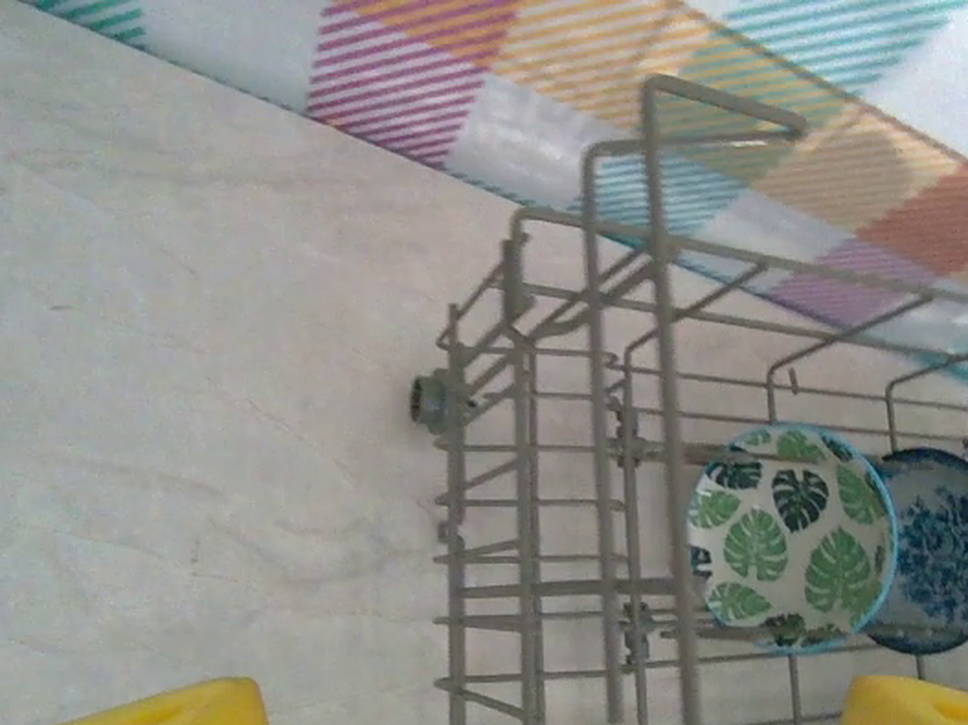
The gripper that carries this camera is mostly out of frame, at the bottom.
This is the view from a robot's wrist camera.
Hey, is the blue bowl @ (956, 547) within 20 cm of your fingertips right now? Reply YES or NO. NO.
Relative to the hand, does the leaf-patterned bowl @ (788, 533) fall on the left or right? right
how far till the fingertips are even with the leaf-patterned bowl @ (788, 533)
Measure in centimetres. Just the number. 29.7
